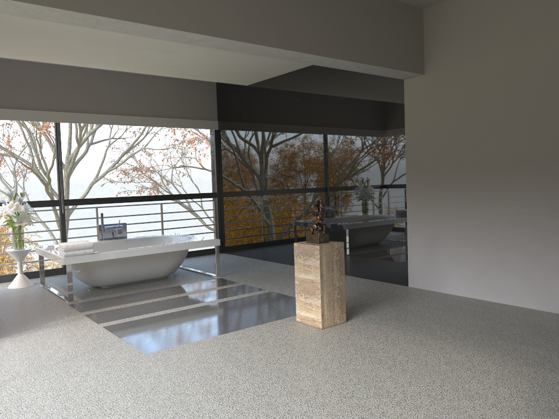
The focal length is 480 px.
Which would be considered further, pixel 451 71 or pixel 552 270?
pixel 451 71

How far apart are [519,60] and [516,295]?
214 cm

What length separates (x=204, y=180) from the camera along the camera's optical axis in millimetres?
10520

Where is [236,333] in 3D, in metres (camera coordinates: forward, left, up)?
(3.98, 0.35, -1.06)

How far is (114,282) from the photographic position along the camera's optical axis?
591 cm

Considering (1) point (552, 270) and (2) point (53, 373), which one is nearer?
(2) point (53, 373)

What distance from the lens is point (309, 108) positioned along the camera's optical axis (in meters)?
6.59

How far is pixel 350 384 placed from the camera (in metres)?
2.91

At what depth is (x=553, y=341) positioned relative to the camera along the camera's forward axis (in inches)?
139

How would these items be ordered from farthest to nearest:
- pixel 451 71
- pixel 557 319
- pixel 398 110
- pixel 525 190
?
pixel 398 110, pixel 451 71, pixel 525 190, pixel 557 319

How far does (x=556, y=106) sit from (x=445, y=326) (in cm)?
210

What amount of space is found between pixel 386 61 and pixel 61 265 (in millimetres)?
17696

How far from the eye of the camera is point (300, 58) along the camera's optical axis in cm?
426

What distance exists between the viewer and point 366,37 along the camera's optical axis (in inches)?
180

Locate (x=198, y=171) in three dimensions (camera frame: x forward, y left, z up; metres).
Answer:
(10.32, 1.73, 0.71)

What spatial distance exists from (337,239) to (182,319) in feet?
8.40

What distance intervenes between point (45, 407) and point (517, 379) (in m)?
2.76

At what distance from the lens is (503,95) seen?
14.7ft

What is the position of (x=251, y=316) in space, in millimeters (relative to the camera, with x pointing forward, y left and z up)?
(4474, 255, -1031)

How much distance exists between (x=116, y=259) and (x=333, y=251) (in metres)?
2.93

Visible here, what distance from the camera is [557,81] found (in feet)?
13.5

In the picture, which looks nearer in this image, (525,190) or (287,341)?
(287,341)

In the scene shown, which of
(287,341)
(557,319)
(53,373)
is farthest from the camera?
(557,319)
